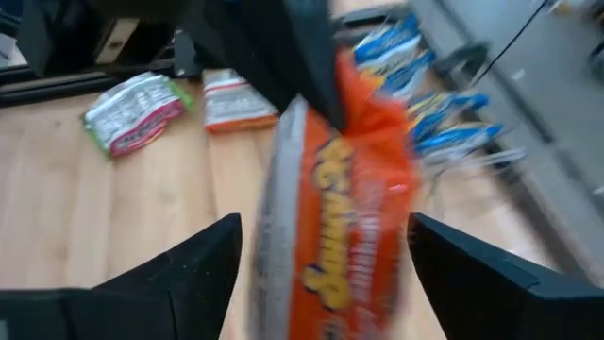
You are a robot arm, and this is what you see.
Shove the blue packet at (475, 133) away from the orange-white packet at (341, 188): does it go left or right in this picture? right
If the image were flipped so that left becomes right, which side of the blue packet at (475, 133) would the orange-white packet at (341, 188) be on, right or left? right
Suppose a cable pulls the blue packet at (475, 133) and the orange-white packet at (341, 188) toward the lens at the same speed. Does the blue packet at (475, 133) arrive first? no
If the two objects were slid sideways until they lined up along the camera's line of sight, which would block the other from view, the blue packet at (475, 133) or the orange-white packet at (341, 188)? the orange-white packet
